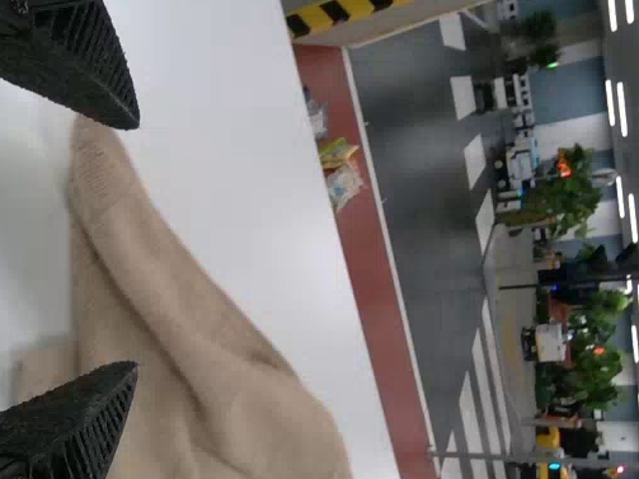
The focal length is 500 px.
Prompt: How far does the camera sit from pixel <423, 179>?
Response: 439.9cm

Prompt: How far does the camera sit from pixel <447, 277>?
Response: 473.5cm

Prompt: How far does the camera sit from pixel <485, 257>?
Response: 691.7cm

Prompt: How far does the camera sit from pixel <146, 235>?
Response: 31.1cm

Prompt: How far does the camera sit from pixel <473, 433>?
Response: 487.0cm

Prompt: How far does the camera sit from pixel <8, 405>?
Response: 25.5cm

